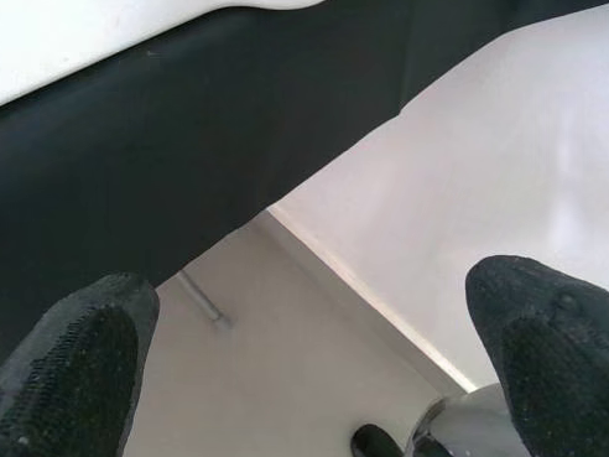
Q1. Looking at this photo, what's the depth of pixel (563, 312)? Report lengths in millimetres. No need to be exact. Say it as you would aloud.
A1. seventy-five millimetres

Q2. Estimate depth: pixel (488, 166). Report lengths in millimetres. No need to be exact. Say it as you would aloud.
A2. five hundred thirteen millimetres

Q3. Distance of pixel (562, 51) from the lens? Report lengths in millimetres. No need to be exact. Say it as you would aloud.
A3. four hundred eight millimetres

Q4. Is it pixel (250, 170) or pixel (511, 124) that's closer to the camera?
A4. pixel (250, 170)

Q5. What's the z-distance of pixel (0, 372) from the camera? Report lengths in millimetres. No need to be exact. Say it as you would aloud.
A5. sixty-six millimetres

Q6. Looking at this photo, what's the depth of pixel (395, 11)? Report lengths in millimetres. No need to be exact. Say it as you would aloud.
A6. two hundred eighty millimetres

